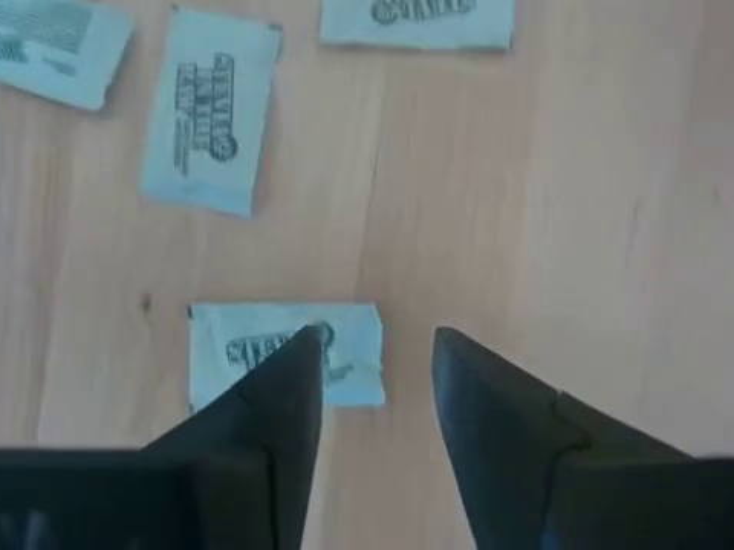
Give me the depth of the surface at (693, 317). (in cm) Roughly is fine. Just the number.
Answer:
16
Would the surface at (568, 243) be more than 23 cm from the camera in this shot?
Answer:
no
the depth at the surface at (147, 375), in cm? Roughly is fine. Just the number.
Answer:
15
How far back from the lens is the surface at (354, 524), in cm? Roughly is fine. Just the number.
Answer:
15
